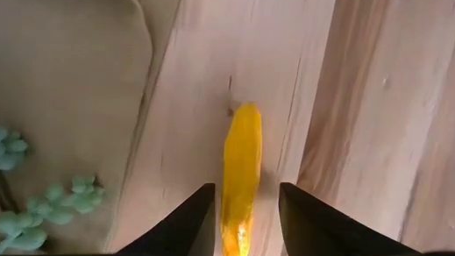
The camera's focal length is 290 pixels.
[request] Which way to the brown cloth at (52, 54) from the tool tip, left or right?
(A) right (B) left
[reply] B
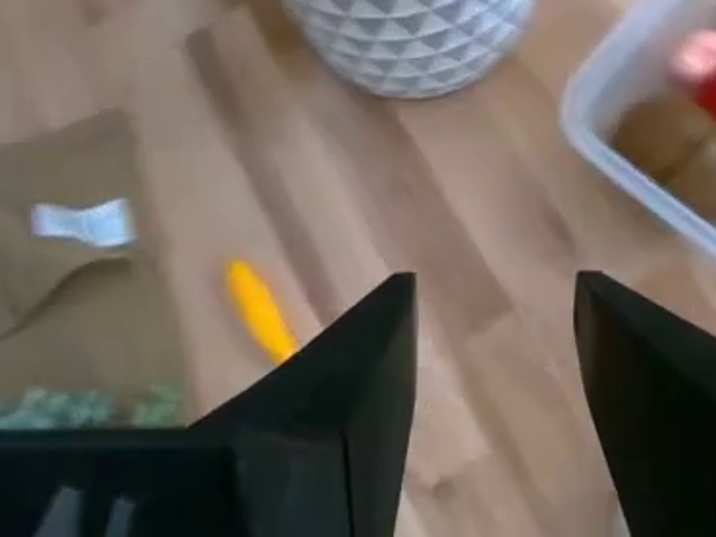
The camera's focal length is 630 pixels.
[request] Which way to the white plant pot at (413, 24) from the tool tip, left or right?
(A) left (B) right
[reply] A
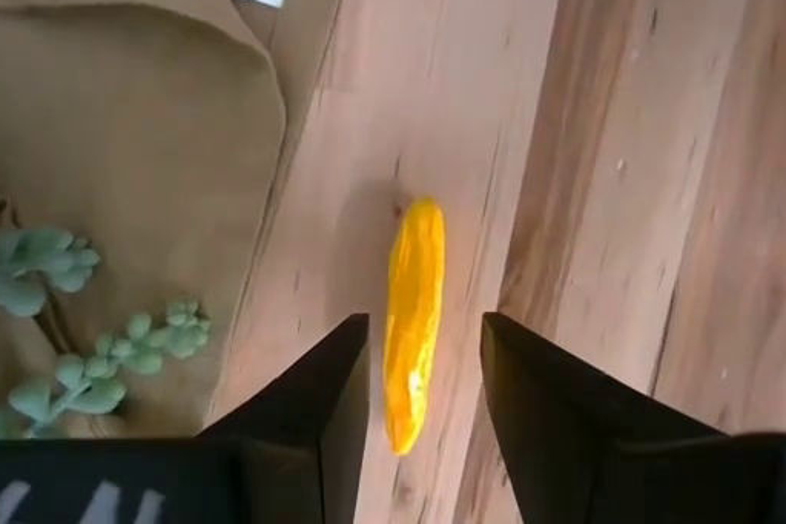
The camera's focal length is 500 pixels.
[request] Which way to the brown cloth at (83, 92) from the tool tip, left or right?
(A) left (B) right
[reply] A
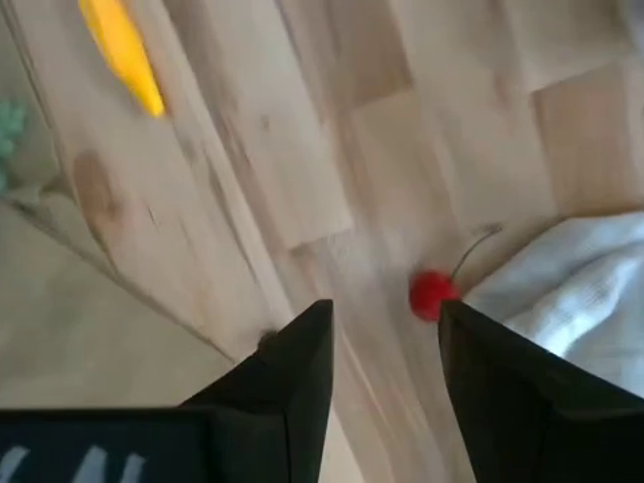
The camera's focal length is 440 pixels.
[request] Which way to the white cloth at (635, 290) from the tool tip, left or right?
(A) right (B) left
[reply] A
